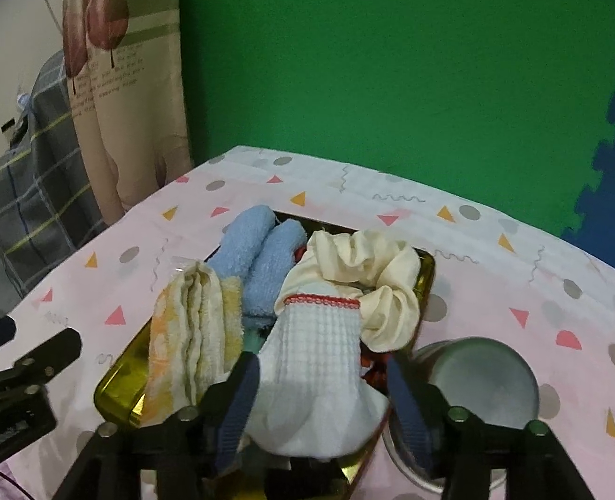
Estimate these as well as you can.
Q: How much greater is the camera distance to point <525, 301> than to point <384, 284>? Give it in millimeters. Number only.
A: 55
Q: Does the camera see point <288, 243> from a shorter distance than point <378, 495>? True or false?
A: false
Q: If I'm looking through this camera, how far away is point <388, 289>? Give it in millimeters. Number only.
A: 170
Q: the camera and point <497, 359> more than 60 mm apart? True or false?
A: true
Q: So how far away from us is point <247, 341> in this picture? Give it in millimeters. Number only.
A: 169
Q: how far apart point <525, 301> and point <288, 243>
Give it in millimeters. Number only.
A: 239
